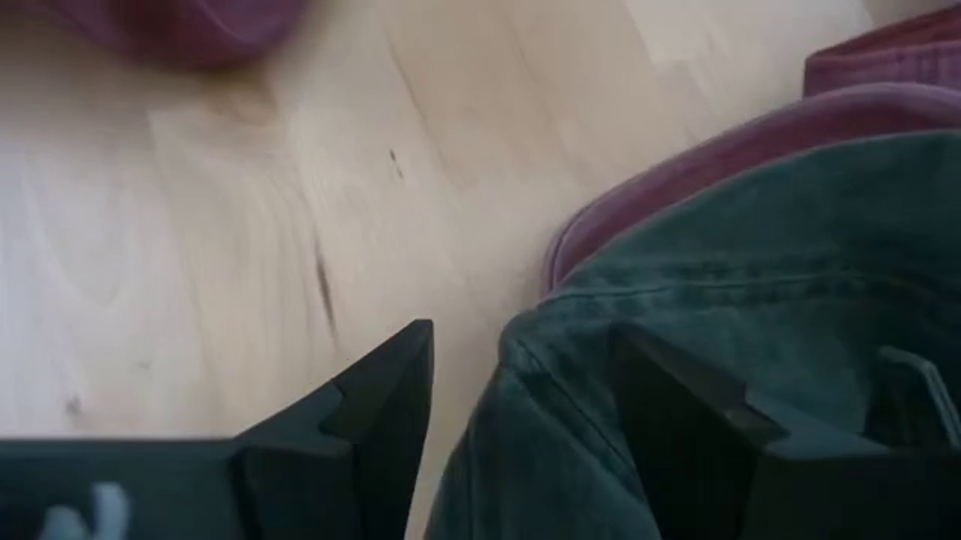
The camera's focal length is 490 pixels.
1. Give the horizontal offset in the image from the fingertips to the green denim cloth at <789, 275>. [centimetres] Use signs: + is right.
7.7
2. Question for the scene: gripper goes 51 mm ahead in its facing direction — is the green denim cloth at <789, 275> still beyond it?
No.
